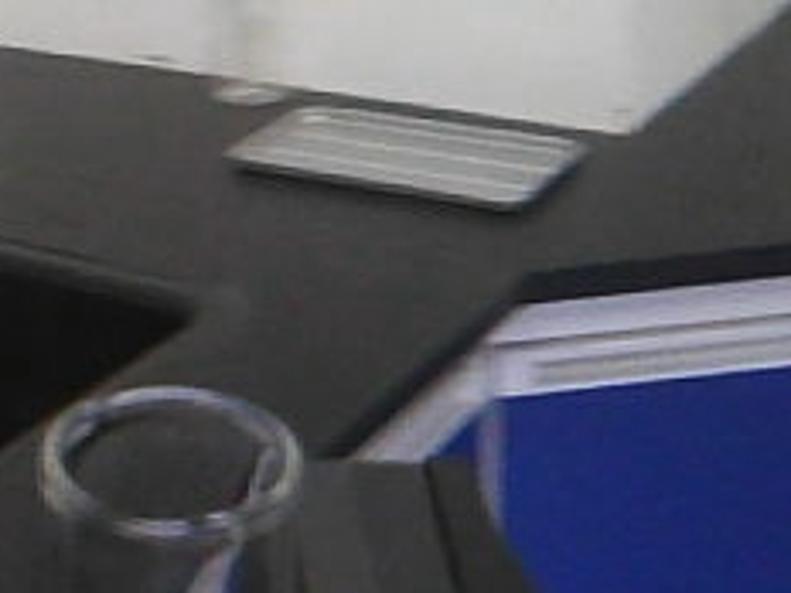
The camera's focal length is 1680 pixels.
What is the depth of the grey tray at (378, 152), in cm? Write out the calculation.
Actual span ≈ 23.4 cm
Endpoints: (252, 136), (557, 176)
Apparent span = √((557 − 252)² + (176 − 136)²) = 308 px
Depth = focal length × actual span ÷ apparent span = 1680 × 23.4 ÷ 308 = 127.6 cm
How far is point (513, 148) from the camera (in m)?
1.253
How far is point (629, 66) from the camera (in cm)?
128.0
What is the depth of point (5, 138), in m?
1.347
